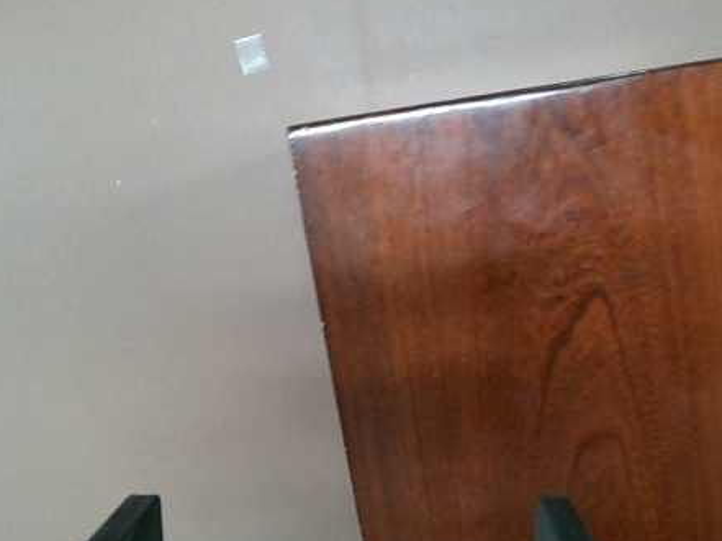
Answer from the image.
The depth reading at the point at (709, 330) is 0.352m.
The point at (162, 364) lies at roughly 0.612m from the camera.
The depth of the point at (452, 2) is 0.528m.
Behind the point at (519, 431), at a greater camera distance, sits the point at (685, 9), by 0.137m.
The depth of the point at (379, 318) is 0.369m.
